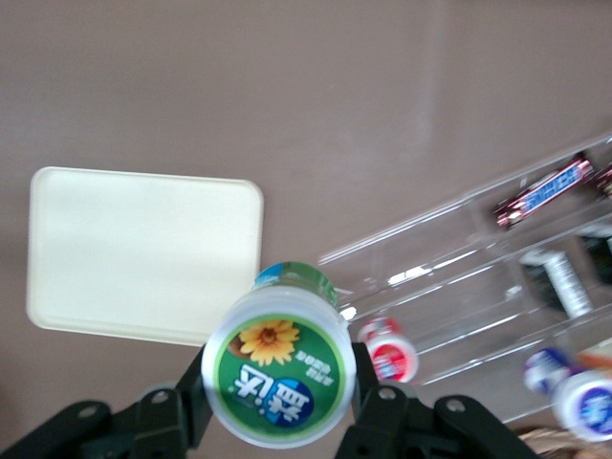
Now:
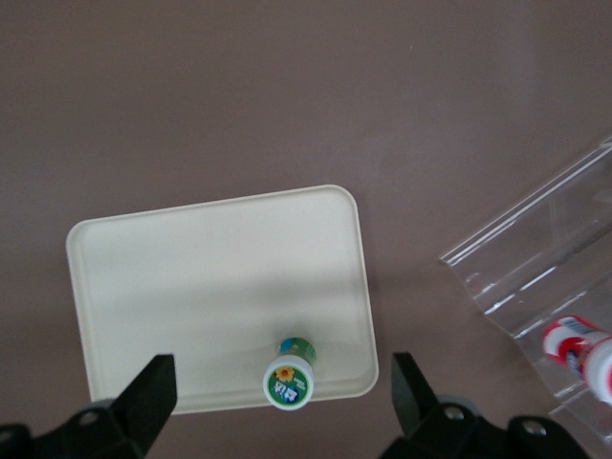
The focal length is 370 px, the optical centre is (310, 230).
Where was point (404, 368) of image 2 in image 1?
on the gripper
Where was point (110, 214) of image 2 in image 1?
[72, 166]
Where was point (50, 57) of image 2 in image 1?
[49, 28]
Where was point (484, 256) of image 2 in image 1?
[354, 264]
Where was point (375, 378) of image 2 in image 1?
hidden
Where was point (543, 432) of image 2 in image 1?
on the gripper
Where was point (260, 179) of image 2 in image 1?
[194, 164]
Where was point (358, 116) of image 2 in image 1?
[280, 131]
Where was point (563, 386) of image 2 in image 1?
hidden
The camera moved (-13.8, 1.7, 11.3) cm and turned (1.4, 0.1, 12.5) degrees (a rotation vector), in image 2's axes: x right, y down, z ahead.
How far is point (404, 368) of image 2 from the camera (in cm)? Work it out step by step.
Match in image 1: it moves with the camera, so can't triangulate
Estimated depth ~ 12.1 cm
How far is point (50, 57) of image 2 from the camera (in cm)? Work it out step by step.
Match in image 1: (49, 28)
Lens distortion: small
Corrected for the turn = (49, 28) rotated by (-1.4, -0.1, -12.5) degrees = (15, 100)
Parallax in y = 100 - 57 = 43 px
Pixels from centre = 100 - 230 = -130 px
Depth = (focal length * move down - pixels from centre * move ahead) / parallax = (370 * 1.7 - (-130) * 11.3) / 43 = (629 - (-1469)) / 43 = 2098 / 43 = 48.8 cm
